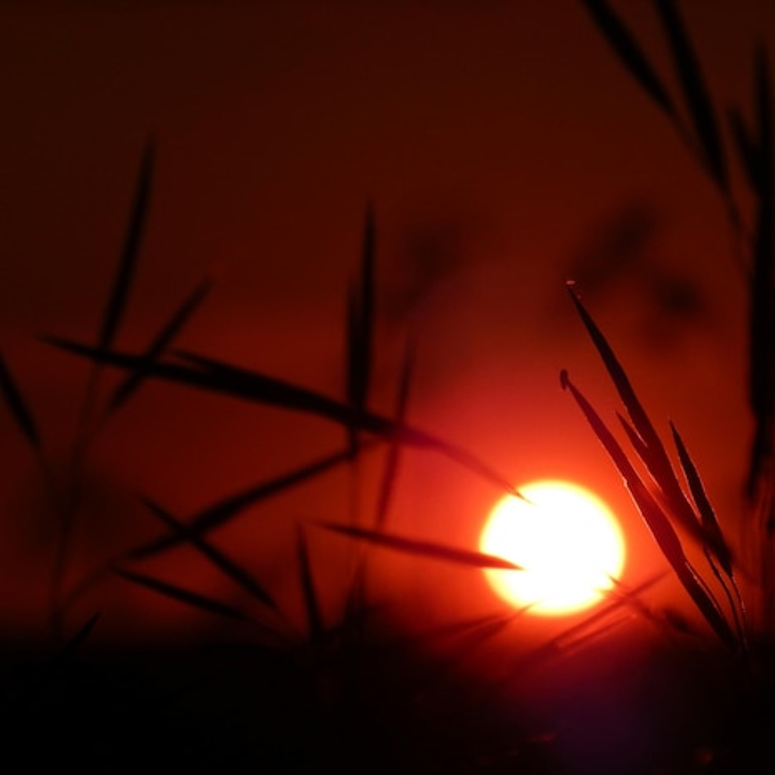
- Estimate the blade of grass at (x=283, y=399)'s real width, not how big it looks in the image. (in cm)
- roughly 0.5 centimeters
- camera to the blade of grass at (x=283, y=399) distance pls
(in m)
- roughly 0.396 meters
